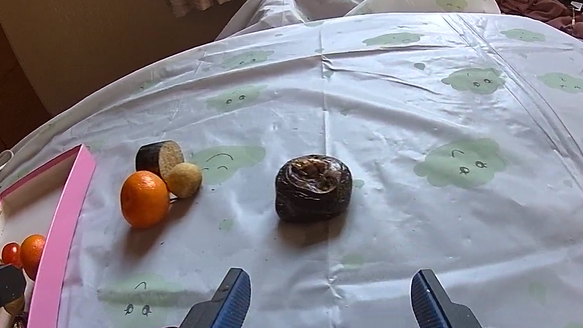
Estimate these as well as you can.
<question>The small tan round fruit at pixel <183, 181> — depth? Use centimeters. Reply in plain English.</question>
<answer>The z-distance from the camera to the small tan round fruit at pixel <183, 181> is 20.7 cm.</answer>
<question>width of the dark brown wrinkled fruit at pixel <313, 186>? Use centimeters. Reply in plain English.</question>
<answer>The dark brown wrinkled fruit at pixel <313, 186> is roughly 4.4 cm across.</answer>
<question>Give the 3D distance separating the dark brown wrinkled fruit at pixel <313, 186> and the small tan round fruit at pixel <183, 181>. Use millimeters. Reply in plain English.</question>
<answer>The direct distance between the dark brown wrinkled fruit at pixel <313, 186> and the small tan round fruit at pixel <183, 181> works out to 101 mm.</answer>
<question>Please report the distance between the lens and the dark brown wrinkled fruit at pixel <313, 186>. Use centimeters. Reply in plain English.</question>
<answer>Relative to the camera, the dark brown wrinkled fruit at pixel <313, 186> sits at a depth of 17.4 cm.</answer>
